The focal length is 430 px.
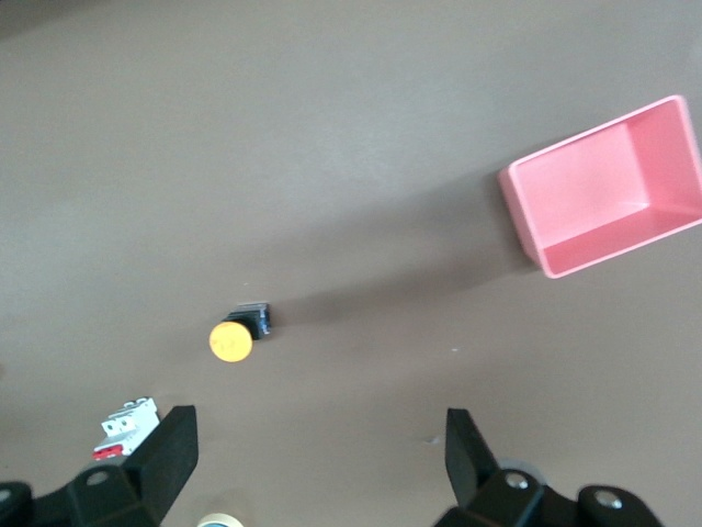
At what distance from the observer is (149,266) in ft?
1.52

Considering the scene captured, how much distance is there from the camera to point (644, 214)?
0.41 m

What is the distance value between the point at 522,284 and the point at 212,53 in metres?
0.39

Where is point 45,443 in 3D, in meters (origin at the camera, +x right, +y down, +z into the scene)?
(-0.376, 0.217, 0.513)

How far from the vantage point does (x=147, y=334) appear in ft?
1.57

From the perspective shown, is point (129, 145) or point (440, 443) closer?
point (129, 145)

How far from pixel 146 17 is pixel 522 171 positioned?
40.3 cm

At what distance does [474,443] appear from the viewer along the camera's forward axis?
0.401 feet

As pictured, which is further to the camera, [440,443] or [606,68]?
[440,443]

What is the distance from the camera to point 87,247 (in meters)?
0.46

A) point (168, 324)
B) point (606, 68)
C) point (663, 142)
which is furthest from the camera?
point (168, 324)

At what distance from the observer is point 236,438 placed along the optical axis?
498 millimetres

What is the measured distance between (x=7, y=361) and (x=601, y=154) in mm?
694

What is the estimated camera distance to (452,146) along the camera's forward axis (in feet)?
1.39

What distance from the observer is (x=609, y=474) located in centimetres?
48.0

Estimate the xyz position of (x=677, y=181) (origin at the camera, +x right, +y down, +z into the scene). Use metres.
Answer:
(0.288, -0.074, 0.374)

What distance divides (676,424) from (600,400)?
0.288ft
